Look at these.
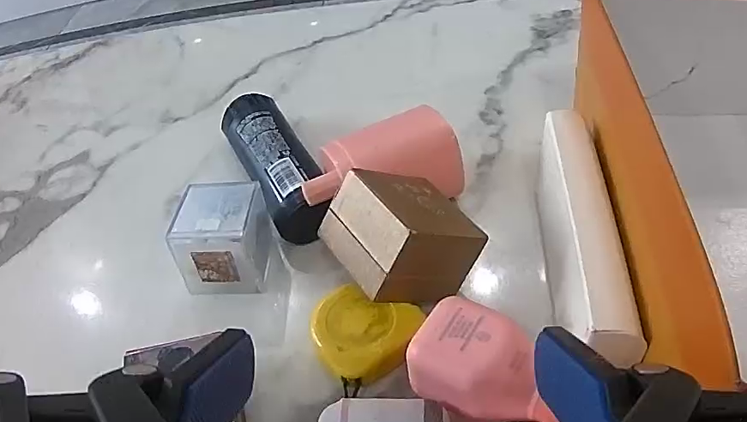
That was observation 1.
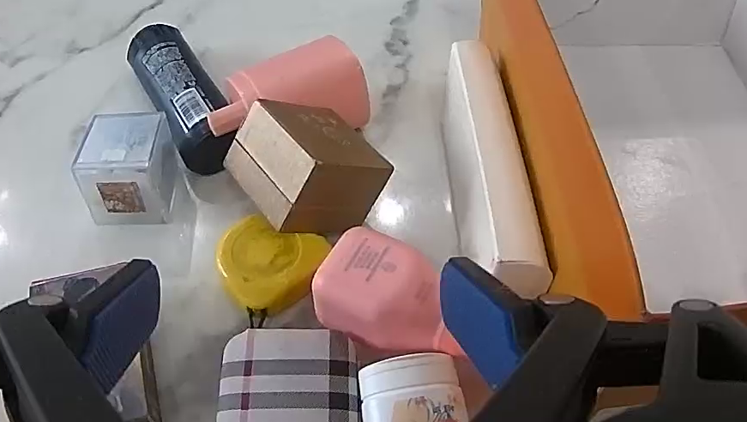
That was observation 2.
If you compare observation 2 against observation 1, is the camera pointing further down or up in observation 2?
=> down
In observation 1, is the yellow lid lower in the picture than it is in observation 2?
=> yes
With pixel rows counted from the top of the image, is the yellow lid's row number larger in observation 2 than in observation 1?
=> no
